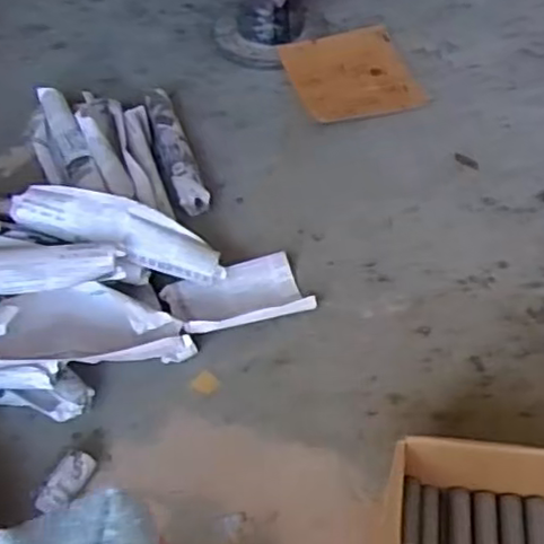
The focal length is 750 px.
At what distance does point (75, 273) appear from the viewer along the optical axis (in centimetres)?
93.8

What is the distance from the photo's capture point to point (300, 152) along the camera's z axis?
1.20 meters

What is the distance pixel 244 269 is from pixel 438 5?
825 millimetres

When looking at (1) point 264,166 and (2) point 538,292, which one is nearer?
(2) point 538,292

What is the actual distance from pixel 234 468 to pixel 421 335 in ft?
1.01

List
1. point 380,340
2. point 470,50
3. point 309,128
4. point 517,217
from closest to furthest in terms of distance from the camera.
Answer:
1. point 380,340
2. point 517,217
3. point 309,128
4. point 470,50

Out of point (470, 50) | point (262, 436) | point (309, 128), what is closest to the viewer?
point (262, 436)

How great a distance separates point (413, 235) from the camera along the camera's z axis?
3.589 ft

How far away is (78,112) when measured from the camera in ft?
3.94

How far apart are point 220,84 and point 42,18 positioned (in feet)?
1.40

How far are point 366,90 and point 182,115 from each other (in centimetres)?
32.0

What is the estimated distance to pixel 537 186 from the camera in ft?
3.78

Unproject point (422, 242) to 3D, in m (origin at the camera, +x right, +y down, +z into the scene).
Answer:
(0.220, -0.043, 1.088)

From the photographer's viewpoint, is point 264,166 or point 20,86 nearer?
point 264,166

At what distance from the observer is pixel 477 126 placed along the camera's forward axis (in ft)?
4.04

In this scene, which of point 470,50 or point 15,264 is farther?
point 470,50

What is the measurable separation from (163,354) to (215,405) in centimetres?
9.1

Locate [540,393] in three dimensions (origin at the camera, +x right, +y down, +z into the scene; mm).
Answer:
(337, 153, 927)

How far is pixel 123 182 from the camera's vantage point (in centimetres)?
110.6

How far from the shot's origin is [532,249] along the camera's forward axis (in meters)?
1.07

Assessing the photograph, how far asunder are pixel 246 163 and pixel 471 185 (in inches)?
13.79

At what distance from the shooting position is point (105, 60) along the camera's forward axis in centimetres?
136.2

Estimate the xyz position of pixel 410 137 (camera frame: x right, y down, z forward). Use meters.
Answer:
(0.223, -0.217, 1.208)
